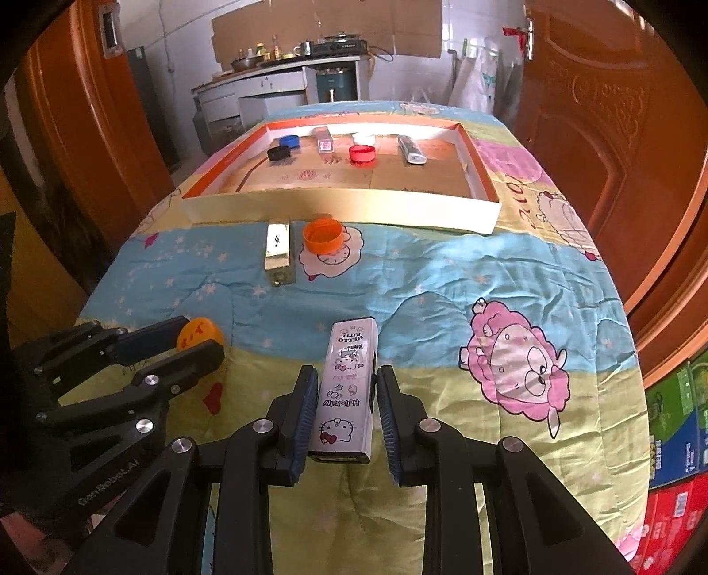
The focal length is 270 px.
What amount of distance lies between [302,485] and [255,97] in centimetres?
218.1

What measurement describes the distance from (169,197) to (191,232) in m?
0.13

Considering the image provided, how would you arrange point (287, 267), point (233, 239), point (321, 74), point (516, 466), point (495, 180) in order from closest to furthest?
1. point (516, 466)
2. point (287, 267)
3. point (233, 239)
4. point (495, 180)
5. point (321, 74)

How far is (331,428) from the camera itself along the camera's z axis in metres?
0.10

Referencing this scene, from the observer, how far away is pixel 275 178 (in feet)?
0.91

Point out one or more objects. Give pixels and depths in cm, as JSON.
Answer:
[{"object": "cap", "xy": [199, 333], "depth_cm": 14.3}, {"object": "white Hello Kitty box", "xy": [348, 389], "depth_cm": 11.6}]

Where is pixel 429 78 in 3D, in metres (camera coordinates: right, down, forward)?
(0.578, -1.610, 1.403)

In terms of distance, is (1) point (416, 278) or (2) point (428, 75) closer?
(1) point (416, 278)

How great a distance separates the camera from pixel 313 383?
110mm

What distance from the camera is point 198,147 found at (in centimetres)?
211.5

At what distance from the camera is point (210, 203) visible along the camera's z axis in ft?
0.74

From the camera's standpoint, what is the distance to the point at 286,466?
6.6cm

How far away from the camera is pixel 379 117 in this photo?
0.33m

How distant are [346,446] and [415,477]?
36 millimetres

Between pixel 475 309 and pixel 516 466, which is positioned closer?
pixel 516 466

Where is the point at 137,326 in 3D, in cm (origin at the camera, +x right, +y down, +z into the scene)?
(-17.4, 1.9, 17.5)

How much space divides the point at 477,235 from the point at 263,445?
20.5 centimetres

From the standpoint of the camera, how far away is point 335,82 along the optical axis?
1307 millimetres
